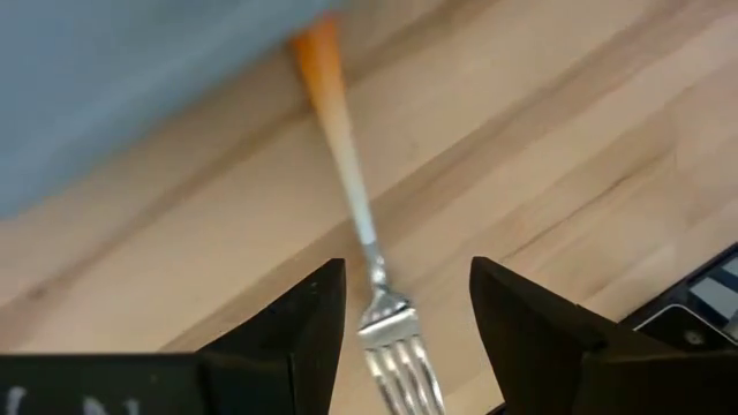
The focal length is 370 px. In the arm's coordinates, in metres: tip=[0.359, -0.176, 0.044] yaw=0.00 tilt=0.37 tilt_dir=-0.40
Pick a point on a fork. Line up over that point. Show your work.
Fork: pixel (360, 219)
Where the gripper would land: (363, 215)
Gap right in the picture ≈ -0.001 m
Gap up in the picture ≈ -0.001 m
Picture right, in the arm's axes = (cos(yaw), sin(yaw)) = (cos(0.00), sin(0.00)) = (1.000, 0.000)
Picture up, in the arm's axes = (-sin(yaw), cos(yaw)) = (0.000, 1.000)
Move = gap right * picture right + gap up * picture up = -0.001 * (1.000, 0.000) + (-0.001) * (0.000, 1.000) = (-0.001, -0.001) m
Target = tip + move = (0.359, -0.176) + (-0.001, -0.001) = (0.358, -0.177) m
Length of the move = sqrt((-0.001)^2 + (-0.001)^2) = 0.001 m
Lined up to begin with (within 0.02 m)? 0.001 < 0.02, so yes
